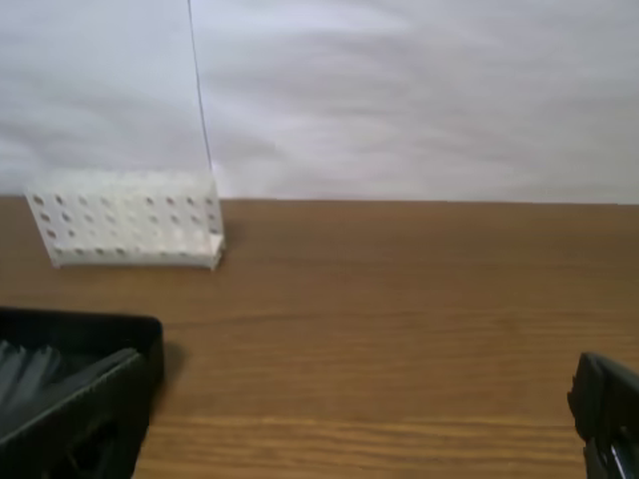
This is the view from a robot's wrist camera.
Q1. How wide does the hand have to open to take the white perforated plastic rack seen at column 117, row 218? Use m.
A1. 0.097m

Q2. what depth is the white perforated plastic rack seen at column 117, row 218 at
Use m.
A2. 0.447m

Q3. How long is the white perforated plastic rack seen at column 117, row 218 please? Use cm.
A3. 18.8cm

